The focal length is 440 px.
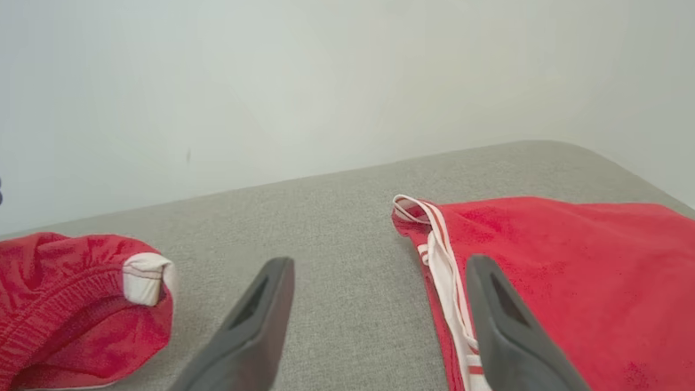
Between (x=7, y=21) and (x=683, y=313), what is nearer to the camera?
(x=683, y=313)

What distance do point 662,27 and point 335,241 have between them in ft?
1.856

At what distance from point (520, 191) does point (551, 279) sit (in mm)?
165

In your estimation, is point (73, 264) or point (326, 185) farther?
point (326, 185)

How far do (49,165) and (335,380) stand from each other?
1.763 feet

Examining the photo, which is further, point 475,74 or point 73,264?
point 475,74

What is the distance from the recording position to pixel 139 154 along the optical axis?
59.4 centimetres

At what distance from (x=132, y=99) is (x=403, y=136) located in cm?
33.7

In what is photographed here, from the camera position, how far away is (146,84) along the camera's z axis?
567 millimetres

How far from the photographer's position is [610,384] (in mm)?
168

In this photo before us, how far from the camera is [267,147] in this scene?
0.602 metres

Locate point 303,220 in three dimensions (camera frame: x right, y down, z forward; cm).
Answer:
(-3.5, 2.1, 36.8)

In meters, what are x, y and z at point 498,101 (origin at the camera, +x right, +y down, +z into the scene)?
(0.207, -0.129, 0.601)

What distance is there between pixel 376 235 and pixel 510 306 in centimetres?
24.4

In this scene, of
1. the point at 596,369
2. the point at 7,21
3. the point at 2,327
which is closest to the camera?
the point at 596,369

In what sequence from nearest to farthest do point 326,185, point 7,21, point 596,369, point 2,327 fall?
point 596,369 → point 2,327 → point 326,185 → point 7,21

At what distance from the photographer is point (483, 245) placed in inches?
10.12

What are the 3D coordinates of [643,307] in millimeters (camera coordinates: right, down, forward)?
(147, 54, 196)

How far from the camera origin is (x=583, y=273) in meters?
0.222

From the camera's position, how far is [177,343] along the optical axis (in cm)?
25.4

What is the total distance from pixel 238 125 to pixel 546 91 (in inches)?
16.31

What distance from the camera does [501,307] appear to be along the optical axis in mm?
88

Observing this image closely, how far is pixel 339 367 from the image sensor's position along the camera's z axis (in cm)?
22.3
